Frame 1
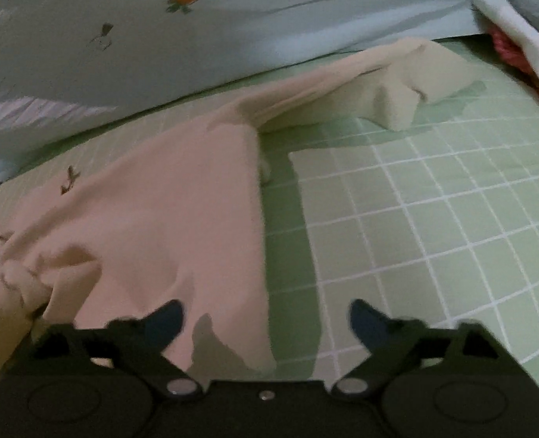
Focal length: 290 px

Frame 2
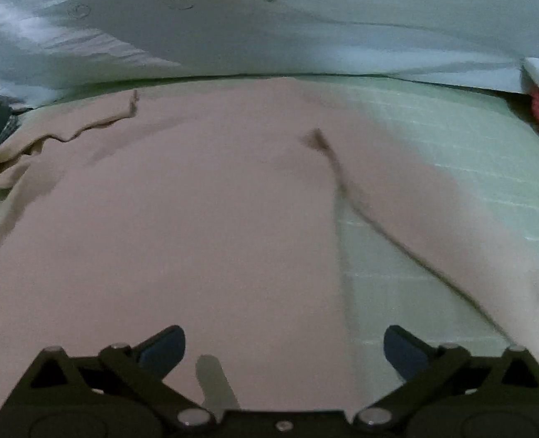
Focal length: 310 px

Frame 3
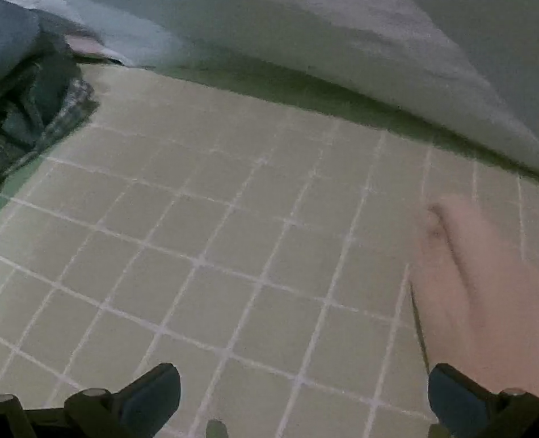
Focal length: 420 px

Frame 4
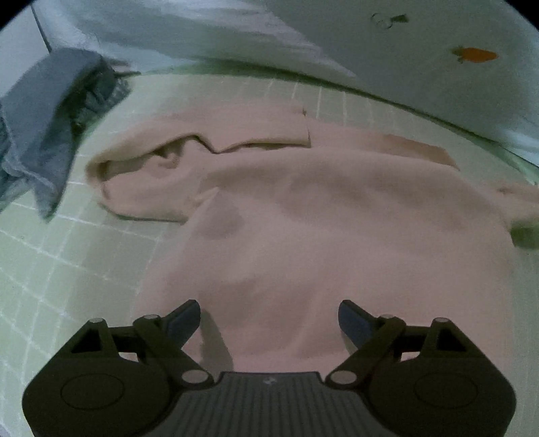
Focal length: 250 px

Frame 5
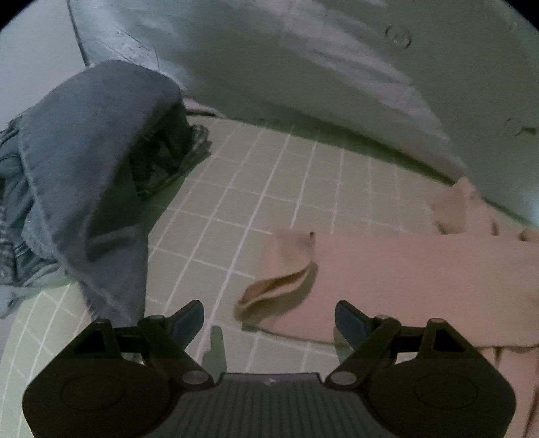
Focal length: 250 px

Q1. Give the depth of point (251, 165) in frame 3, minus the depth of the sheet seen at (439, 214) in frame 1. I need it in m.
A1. 0.093 m

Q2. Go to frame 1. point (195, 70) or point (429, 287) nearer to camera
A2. point (429, 287)

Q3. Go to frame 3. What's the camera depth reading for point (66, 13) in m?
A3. 0.383 m

